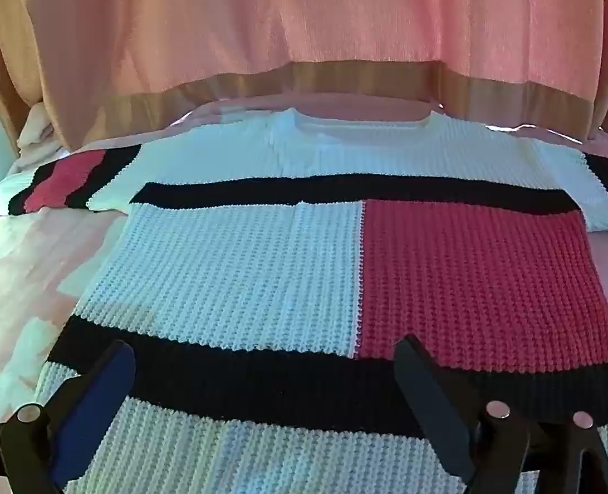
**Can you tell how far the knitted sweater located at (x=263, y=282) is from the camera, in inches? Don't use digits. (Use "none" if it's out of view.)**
Nine inches

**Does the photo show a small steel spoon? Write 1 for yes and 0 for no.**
0

